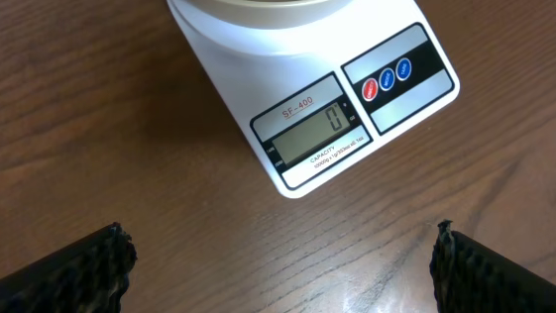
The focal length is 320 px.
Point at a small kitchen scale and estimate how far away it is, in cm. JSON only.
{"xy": [329, 83], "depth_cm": 21.7}
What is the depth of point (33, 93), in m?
0.227
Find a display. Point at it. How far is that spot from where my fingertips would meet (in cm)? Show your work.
Where the fingertips would meet: pixel (282, 249), depth ≈ 9.5 cm
Display: pixel (320, 128), depth ≈ 21.6 cm
Forward = object depth − fingertip depth = 21.6 − 9.5 = 12.1 cm
Right of the fingertips ≈ 2.5 cm
Down from the fingertips ≈ -3.8 cm
Total distance = √(forward² + right² + down²) = √(12.1² + 2.5² + (-3.8)²) = 12.9 cm
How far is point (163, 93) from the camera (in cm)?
23.2
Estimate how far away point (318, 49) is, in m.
0.215
